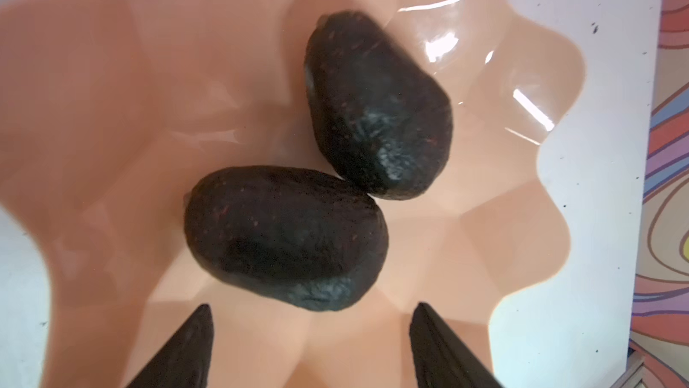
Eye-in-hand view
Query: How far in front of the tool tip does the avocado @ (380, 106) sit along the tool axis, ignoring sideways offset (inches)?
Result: 1.6 in
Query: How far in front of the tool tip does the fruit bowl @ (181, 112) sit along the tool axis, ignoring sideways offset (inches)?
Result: 1.9 in
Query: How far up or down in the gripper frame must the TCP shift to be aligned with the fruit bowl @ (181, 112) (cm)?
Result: 5.3 cm up
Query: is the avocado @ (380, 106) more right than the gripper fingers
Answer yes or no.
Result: Yes
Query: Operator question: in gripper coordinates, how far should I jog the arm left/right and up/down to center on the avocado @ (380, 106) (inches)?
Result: 1.1 in to the right, 2.2 in up
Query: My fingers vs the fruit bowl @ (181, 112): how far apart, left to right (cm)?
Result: 5.0 cm to the left
